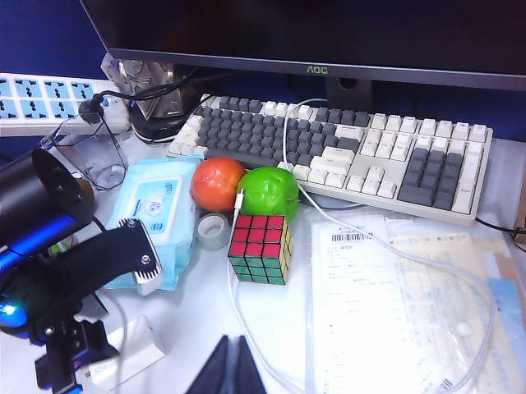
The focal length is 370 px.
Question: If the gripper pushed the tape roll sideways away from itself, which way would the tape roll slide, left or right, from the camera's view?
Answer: left

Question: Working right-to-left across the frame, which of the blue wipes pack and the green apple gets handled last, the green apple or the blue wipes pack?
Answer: the blue wipes pack

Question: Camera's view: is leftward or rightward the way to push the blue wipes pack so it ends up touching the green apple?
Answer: rightward

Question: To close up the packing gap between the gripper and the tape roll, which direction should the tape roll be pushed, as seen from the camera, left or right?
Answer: right

